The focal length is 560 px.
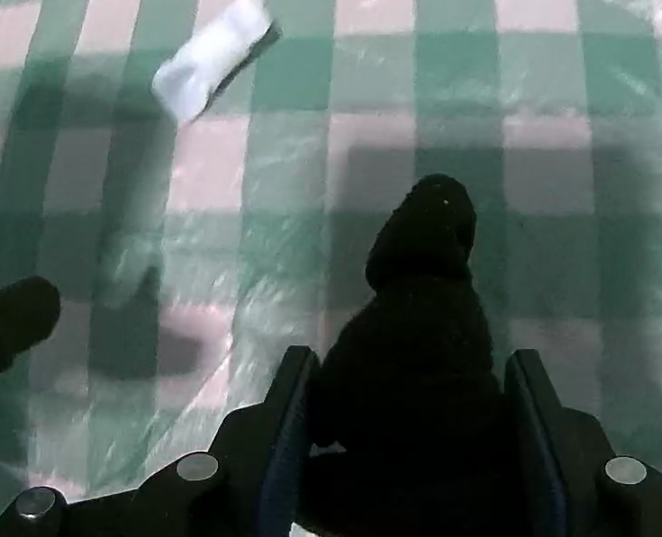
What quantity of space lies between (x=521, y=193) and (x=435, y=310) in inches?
3.31

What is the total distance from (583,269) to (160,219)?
0.479ft

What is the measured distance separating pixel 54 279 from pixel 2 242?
34 millimetres

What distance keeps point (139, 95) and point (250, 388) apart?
120 mm

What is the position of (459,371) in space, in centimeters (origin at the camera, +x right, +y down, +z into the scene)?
(2.3, 1.9, 9.9)

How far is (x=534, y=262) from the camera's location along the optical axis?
16.5 centimetres

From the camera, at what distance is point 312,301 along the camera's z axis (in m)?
0.179

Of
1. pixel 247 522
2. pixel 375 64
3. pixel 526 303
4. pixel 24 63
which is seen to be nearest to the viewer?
pixel 247 522

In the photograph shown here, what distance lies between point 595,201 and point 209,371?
13.9 cm

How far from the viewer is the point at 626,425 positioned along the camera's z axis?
0.486 ft

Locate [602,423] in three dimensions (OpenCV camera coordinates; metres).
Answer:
(0.081, 0.049, 0.150)

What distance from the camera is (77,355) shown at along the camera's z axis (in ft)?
0.635

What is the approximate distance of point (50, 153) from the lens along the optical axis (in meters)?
0.209

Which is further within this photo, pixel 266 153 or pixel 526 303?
pixel 266 153

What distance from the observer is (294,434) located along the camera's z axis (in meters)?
0.096

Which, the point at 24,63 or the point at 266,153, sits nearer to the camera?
the point at 266,153

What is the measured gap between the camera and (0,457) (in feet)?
0.624

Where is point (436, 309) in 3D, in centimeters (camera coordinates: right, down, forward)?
(2.0, 0.8, 10.3)

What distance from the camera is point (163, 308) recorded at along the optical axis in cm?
19.0

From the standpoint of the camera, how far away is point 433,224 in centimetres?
11.1

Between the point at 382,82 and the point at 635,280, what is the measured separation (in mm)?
108

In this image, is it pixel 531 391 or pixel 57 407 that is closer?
pixel 531 391

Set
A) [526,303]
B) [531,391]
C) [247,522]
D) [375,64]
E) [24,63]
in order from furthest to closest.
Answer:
1. [24,63]
2. [375,64]
3. [526,303]
4. [531,391]
5. [247,522]
